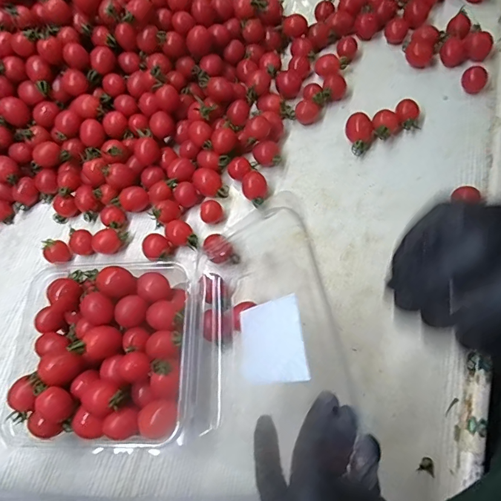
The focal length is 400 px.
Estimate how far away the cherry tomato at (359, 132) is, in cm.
45.7
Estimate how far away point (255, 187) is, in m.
0.438
